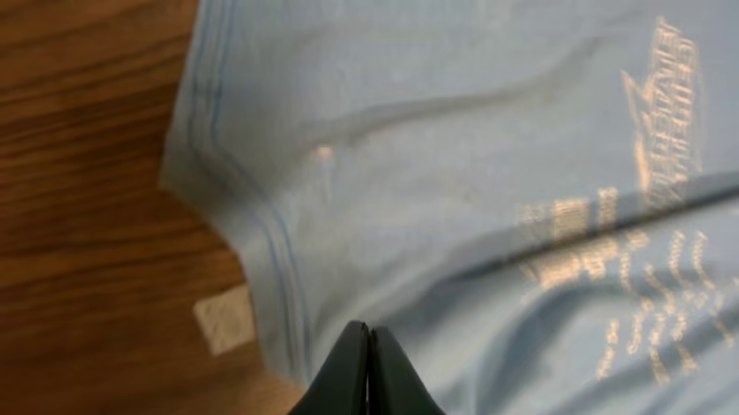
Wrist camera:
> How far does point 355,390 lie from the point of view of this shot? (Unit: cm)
About 6.2 cm.
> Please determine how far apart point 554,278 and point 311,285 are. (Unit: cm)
About 14.1 cm apart.
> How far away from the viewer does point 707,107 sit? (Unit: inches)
The camera is 8.9 in from point 707,107.
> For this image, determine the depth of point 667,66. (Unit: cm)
It's 21.1 cm away.
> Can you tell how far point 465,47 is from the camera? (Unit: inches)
Point 465,47 sits about 6.9 in away.
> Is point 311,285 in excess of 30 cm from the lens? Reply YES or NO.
NO
